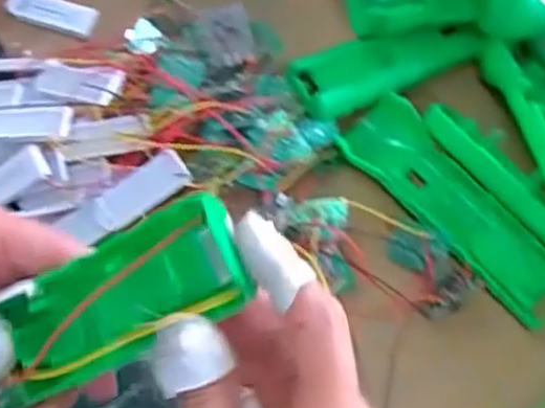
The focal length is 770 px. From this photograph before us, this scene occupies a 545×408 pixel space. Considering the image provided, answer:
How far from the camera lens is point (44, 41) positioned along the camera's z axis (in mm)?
505

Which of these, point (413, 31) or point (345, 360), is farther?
point (413, 31)

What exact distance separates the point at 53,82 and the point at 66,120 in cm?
3.2

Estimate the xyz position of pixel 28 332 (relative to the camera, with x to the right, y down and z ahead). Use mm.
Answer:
(-89, 47, 282)

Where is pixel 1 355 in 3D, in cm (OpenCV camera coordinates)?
(-9.8, 5.5, 28.0)

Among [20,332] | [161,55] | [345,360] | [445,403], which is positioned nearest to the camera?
[345,360]

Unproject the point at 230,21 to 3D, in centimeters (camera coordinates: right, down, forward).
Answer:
(-2.5, -10.8, 45.6)

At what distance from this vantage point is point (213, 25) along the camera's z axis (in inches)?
18.07

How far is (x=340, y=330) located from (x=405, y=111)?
24.4 cm

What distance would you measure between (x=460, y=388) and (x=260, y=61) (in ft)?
0.743

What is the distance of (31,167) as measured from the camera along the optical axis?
0.443 metres

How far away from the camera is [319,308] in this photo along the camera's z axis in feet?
0.809

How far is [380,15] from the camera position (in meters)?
0.450

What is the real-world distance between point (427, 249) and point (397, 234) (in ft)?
0.062

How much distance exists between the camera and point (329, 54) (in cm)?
46.6

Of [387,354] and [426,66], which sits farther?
[426,66]

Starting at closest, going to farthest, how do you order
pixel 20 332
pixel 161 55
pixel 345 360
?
pixel 345 360 → pixel 20 332 → pixel 161 55

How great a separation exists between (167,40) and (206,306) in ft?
0.861

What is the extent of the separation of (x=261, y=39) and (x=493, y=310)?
0.698ft

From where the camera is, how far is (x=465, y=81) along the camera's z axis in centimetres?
52.4

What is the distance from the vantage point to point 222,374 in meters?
0.250

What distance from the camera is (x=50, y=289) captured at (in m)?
0.281

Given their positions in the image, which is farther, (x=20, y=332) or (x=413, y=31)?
(x=413, y=31)
